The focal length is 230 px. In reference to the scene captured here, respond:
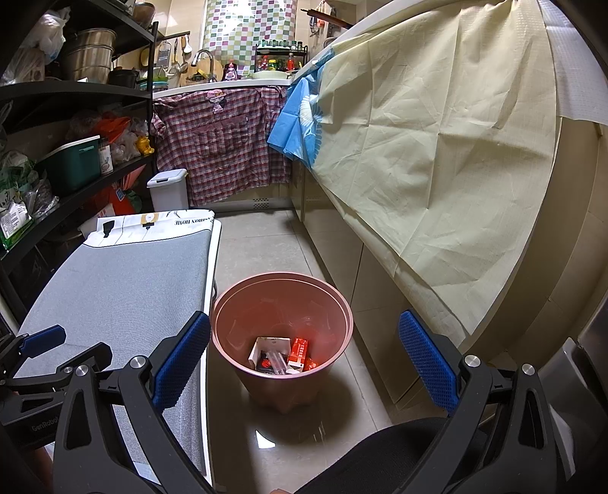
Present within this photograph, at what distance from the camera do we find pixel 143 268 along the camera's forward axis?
417mm

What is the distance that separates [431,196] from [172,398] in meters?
0.269

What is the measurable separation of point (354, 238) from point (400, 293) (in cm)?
21.6

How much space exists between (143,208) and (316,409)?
1328 millimetres

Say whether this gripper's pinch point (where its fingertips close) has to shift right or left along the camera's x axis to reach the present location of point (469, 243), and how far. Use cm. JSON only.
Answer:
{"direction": "right", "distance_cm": 14.3}

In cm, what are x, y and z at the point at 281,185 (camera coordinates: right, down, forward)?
(-13.6, -38.5, 137.6)

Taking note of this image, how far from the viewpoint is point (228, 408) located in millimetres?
444

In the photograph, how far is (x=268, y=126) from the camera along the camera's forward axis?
3.644 ft

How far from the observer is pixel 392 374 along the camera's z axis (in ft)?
1.302

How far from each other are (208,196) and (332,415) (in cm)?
124.1

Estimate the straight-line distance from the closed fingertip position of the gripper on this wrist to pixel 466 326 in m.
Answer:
0.143

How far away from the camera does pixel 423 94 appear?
209mm

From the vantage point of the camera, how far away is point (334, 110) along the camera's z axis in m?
0.445

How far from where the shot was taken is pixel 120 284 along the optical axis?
36.3 cm

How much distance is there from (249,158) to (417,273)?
1216mm

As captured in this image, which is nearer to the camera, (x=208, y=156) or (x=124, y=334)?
(x=124, y=334)

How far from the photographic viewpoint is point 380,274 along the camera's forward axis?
439 mm

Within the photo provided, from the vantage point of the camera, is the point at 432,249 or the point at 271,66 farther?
the point at 271,66

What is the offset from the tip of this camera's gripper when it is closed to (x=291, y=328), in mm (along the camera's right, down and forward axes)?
(-30, 153, 412)

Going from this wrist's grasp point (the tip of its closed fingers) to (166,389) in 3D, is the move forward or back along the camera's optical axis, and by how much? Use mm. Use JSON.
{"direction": "back", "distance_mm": 68}

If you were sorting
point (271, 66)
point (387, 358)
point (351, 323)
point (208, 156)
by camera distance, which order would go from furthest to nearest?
1. point (271, 66)
2. point (208, 156)
3. point (387, 358)
4. point (351, 323)

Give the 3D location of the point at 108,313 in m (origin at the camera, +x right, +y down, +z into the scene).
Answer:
(-0.348, 0.115, 0.296)

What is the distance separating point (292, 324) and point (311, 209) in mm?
529

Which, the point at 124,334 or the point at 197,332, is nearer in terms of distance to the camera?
the point at 197,332

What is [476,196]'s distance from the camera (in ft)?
0.528

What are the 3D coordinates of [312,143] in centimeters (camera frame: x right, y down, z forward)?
(2.3, -29.7, 60.9)

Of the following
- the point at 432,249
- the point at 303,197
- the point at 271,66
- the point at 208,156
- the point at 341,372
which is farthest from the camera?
the point at 271,66
